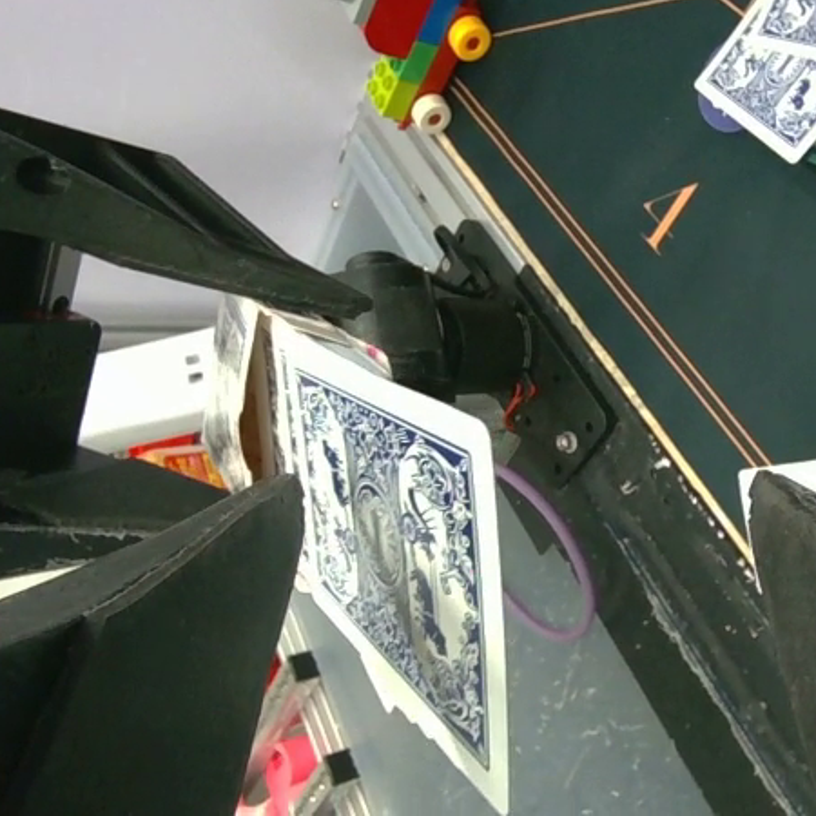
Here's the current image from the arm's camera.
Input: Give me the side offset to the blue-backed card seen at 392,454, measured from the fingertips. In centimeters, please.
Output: I'd say 2.1 centimetres to the left.
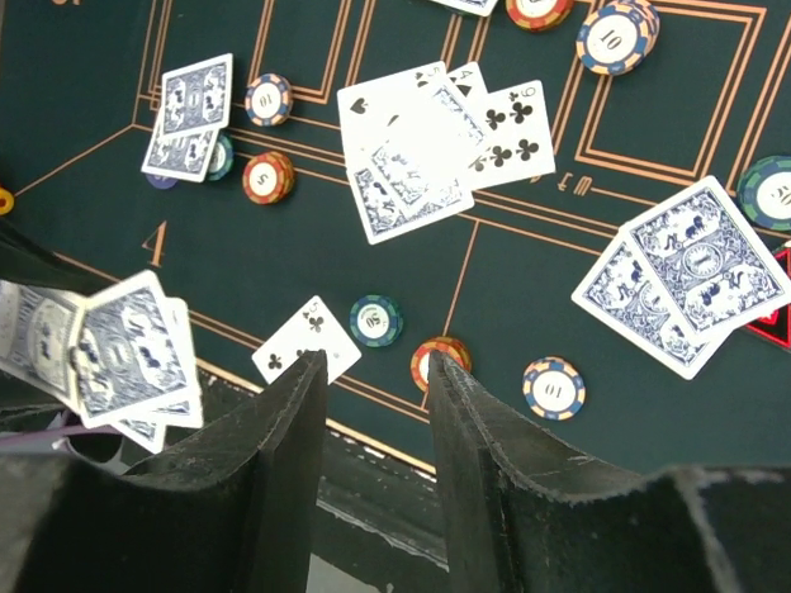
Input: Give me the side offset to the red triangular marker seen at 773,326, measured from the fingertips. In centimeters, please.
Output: I'd say 23.8 centimetres to the right.
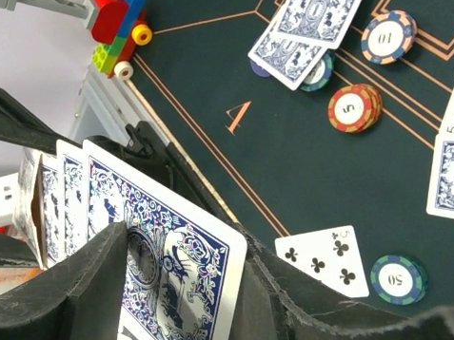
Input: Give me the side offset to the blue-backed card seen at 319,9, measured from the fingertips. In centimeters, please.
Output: I'd say 13.5 centimetres to the right.
